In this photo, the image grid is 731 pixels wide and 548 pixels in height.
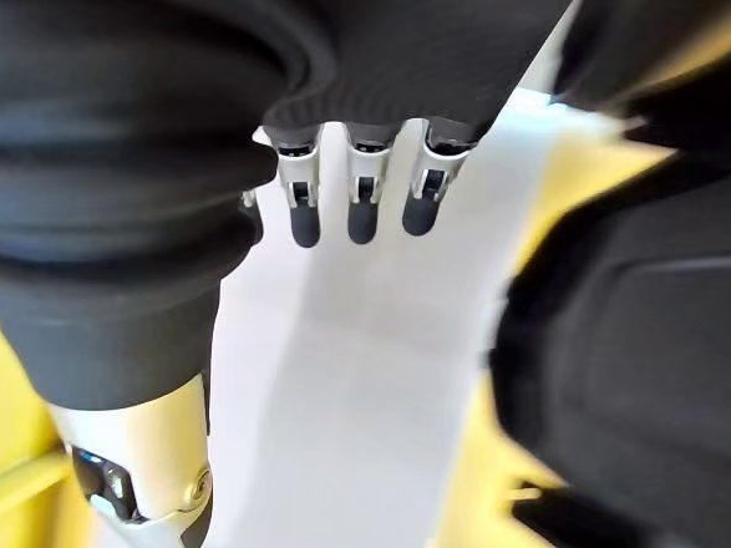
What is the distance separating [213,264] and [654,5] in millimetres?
146

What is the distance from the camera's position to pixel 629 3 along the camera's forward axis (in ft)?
0.404

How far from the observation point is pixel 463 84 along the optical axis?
82mm

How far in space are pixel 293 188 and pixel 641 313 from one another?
157 mm

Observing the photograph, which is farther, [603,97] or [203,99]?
[603,97]

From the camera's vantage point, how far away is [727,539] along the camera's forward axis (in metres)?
0.133

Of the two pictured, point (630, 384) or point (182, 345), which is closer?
point (182, 345)

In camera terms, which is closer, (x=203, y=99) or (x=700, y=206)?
(x=203, y=99)

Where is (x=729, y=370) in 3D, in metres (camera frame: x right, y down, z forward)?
(0.131, 0.035, 0.149)

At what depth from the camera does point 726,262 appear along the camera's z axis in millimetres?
157

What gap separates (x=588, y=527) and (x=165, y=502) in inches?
6.91

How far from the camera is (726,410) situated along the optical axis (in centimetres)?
14.6

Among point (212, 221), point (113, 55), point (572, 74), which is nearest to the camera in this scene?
point (113, 55)

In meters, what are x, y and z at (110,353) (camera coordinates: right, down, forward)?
(-0.041, 0.013, 0.059)

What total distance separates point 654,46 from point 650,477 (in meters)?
0.156

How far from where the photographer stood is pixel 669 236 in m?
0.176

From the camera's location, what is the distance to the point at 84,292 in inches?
1.97

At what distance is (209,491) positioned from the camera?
0.279 feet

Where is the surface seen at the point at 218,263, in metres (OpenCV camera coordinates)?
(-0.023, -0.002, 0.061)

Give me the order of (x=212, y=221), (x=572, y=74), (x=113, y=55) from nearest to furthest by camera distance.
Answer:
(x=113, y=55), (x=212, y=221), (x=572, y=74)

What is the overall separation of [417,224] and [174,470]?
130 mm

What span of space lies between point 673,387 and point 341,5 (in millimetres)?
181

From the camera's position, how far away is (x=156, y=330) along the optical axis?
61 mm
